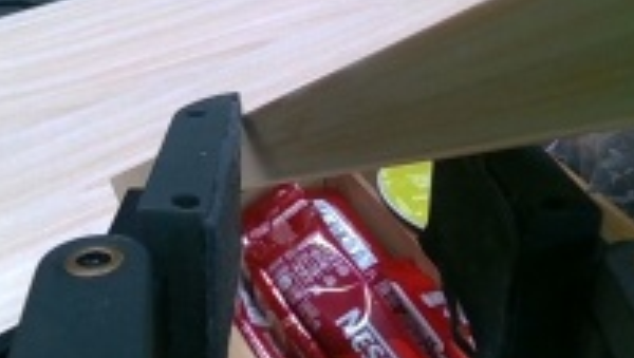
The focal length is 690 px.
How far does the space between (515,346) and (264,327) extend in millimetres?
152

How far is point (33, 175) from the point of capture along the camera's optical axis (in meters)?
0.349

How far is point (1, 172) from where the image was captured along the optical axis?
349 mm

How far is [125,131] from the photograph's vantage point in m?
0.373

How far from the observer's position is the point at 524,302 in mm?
80

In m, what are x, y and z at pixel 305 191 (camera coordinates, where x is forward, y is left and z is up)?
(0.252, 0.004, -0.004)

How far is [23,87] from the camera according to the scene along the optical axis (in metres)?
0.396

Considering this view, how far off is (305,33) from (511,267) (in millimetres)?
381

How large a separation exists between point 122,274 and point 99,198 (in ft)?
0.941

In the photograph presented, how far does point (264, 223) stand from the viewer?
240mm

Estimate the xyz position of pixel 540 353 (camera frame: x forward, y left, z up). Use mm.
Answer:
(83, -26, -20)

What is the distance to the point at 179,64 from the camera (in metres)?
0.416

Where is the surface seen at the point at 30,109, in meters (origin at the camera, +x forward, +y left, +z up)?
(0.382, 0.164, 0.040)

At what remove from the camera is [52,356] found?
0.189ft

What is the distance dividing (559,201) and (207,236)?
0.130ft

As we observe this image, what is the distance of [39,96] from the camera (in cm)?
39.1
